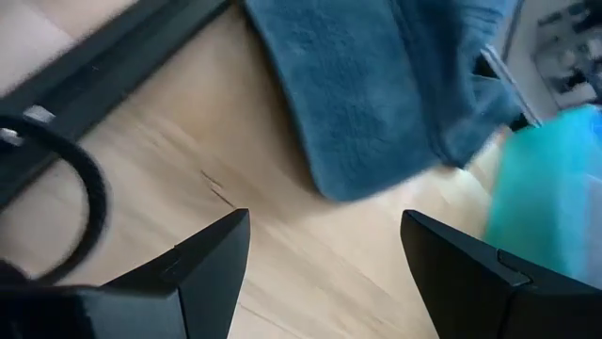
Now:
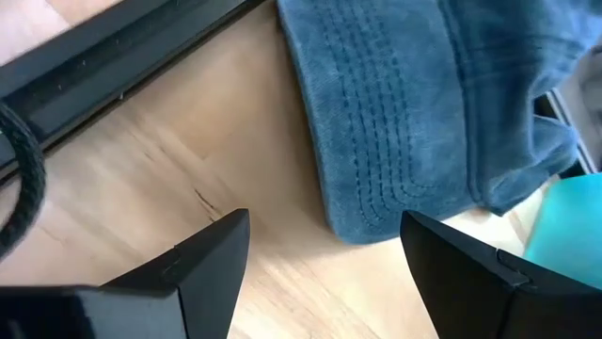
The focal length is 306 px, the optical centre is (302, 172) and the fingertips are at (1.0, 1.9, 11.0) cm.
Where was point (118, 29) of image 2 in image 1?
[117, 40]
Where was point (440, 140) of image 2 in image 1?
[396, 101]
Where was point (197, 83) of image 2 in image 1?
[185, 76]
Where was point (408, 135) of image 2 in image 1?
[369, 98]
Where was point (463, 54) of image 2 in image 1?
[405, 27]
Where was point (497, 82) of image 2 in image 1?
[434, 47]
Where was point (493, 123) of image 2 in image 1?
[437, 82]
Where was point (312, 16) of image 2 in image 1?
[277, 10]
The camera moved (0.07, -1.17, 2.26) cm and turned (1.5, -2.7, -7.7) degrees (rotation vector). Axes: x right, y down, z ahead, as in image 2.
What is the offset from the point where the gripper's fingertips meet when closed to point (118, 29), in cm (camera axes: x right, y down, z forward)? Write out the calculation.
In image 1: (117, 40)
Lens distortion: small
Without the rotation = (117, 40) rotated by (-1.5, 2.7, 7.7) degrees = (156, 31)
Disparity in x = 156 - 118 = 38 px
Pixels from centre = 156 - 302 = -146 px
Depth = (focal length × move right - pixels from centre × move ahead) / disparity = (306 × 0.07 - (-146) × 2.26) / 38 = (21.42 - (-329.96)) / 38 = 351.38 / 38 = 9.2 cm
Right of the camera = (x - centre x) × depth / focal length = (118 - 302) × 9.2 / 306 = -5.5 cm
Down from the camera = (y - centre y) × depth / focal length = (29 - 172) × 9.2 / 306 = -4.3 cm
From the fingertips = (right, down, depth) - fingertips = (-5.5, -4.3, 9.2) - (1.0, 1.9, 11.0) = (-6.5, -6.2, -1.8) cm
If I closed now, would that point be between the fingertips? no
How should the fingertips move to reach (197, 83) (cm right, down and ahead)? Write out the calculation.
In image 1: (185, 76)
Lens distortion: small
Without the rotation = (185, 76) rotated by (-1.5, 2.7, 7.7) degrees = (215, 73)
Disparity in x = 215 - 197 = 18 px
Pixels from centre = 215 - 302 = -87 px
Depth = (focal length × move right - pixels from centre × move ahead) / disparity = (306 × 0.07 - (-87) × 2.26) / 18 = (21.42 - (-196.62)) / 18 = 218.04 / 18 = 12.1 cm
Right of the camera = (x - centre x) × depth / focal length = (197 - 302) × 12.1 / 306 = -4.2 cm
Down from the camera = (y - centre y) × depth / focal length = (83 - 172) × 12.1 / 306 = -3.5 cm
From the fingertips = (right, down, depth) - fingertips = (-4.2, -3.5, 12.1) - (1.0, 1.9, 11.0) = (-5.2, -5.4, 1.1) cm
If I closed now, would that point be between the fingertips? no
